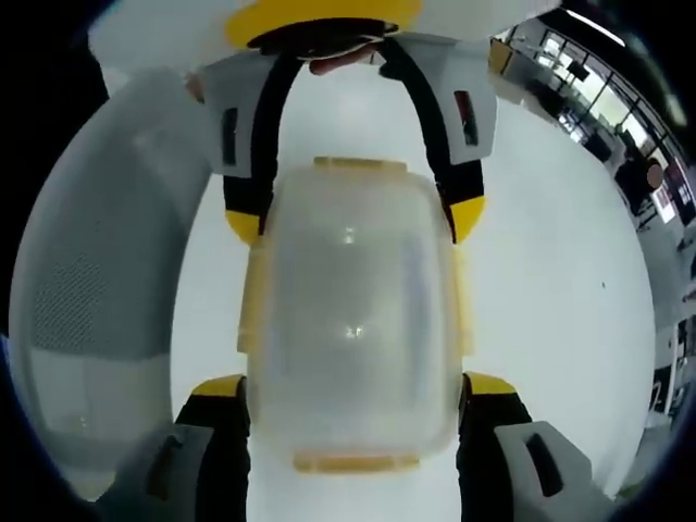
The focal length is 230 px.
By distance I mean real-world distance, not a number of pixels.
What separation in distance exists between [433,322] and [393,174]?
0.13 metres

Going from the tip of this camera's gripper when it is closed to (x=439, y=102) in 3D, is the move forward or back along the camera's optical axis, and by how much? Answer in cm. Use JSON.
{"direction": "back", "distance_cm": 6.6}

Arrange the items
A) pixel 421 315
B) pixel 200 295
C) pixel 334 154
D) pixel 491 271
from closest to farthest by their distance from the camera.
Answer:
1. pixel 421 315
2. pixel 200 295
3. pixel 491 271
4. pixel 334 154

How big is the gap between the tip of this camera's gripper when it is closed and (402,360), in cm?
2.8

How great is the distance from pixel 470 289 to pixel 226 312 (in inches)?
8.49

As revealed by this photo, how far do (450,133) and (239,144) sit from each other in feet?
0.28

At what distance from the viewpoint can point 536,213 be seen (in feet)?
0.77

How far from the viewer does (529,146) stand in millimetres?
301

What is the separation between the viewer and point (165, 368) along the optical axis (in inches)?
6.74

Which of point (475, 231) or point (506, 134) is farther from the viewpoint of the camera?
point (506, 134)

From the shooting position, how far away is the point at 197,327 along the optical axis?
0.17 metres

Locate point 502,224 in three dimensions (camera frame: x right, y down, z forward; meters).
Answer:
(0.173, -0.050, 0.220)

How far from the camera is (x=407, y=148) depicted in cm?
24.9

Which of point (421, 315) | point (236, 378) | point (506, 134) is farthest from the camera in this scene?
point (506, 134)

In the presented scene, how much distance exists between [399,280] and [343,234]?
2.16 inches

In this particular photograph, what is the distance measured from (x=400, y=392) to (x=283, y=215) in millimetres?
156

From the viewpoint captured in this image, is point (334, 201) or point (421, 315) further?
point (334, 201)

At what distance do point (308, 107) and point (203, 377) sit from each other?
35.9 cm

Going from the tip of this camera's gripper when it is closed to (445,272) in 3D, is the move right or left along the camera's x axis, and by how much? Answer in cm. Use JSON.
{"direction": "right", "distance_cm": 5.9}

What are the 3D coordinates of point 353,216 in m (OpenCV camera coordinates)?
(0.002, -0.041, 0.180)

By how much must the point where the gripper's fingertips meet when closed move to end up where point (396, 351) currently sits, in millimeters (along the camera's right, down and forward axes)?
(19, 1, 18)

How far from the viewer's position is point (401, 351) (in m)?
0.14

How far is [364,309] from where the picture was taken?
0.515 feet

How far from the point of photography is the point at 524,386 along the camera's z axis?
0.16 metres

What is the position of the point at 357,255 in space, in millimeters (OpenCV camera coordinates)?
(4, -10, 171)

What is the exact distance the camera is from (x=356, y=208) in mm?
182

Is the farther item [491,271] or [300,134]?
[300,134]
